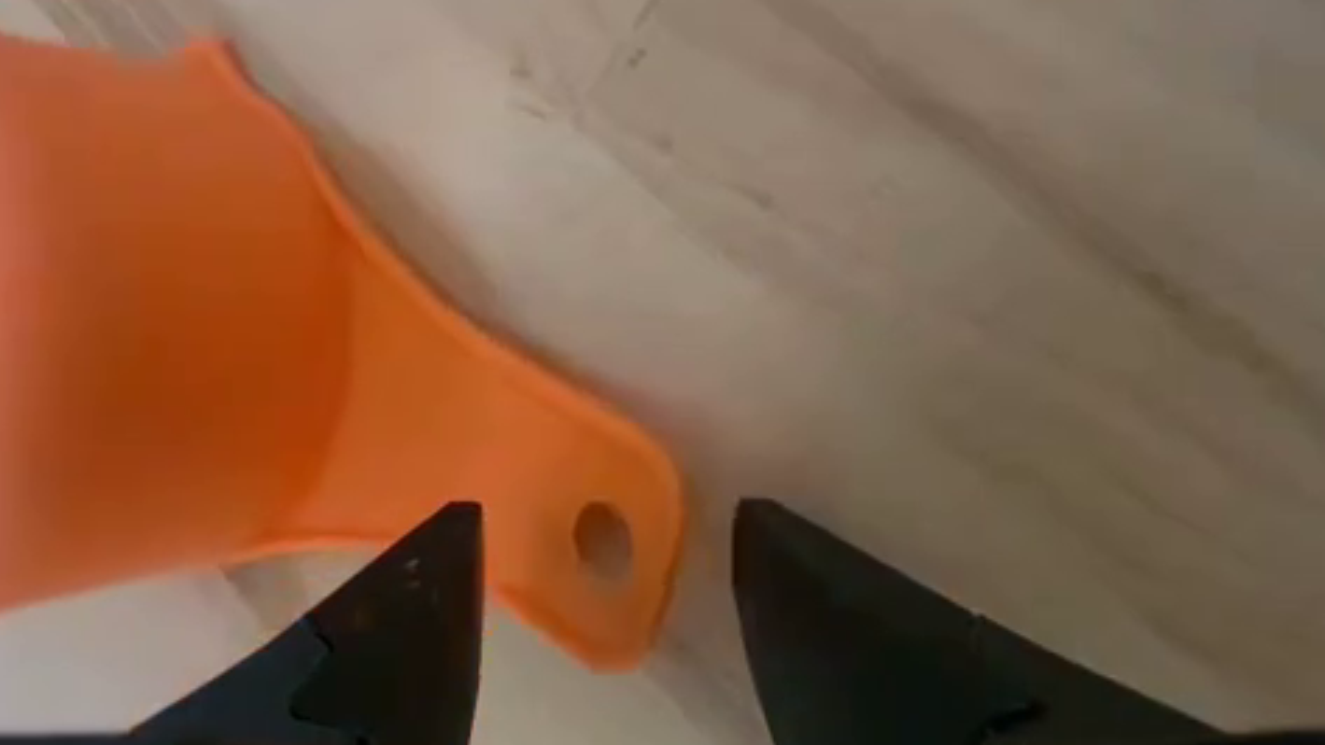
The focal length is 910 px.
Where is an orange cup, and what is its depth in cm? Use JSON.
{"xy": [93, 371], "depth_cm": 9.6}
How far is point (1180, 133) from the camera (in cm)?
8.0
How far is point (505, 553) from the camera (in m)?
0.116
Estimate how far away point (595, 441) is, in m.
0.108
